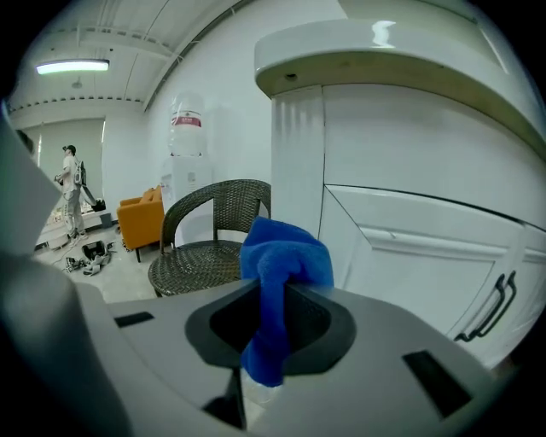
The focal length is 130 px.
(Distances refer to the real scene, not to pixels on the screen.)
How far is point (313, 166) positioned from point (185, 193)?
863 millimetres

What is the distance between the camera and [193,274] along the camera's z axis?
351 millimetres

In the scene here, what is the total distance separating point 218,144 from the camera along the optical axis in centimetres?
81.3

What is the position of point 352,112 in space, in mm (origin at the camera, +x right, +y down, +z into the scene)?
(65, -85, 78)

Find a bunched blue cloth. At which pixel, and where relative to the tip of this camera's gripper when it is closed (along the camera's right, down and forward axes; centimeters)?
[286, 255], offset (1.7, -2.1, -0.6)

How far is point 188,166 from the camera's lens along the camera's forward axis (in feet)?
2.35

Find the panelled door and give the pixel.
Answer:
[410, 255]

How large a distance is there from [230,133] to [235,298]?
94.3 centimetres

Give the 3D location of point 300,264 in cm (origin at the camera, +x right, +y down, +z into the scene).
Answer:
(2.2, 3.9, 9.9)

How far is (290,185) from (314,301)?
3.79 inches

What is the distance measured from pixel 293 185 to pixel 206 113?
1.24m

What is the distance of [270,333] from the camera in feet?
0.29

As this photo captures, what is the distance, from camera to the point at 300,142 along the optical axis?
105 millimetres

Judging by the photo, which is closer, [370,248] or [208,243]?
[370,248]

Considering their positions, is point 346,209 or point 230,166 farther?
point 230,166

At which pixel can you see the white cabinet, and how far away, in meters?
(299, 162), 0.110 meters

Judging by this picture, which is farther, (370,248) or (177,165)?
(177,165)

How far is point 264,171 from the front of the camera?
688 millimetres

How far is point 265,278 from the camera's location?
9.5cm

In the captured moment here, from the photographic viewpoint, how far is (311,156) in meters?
0.10
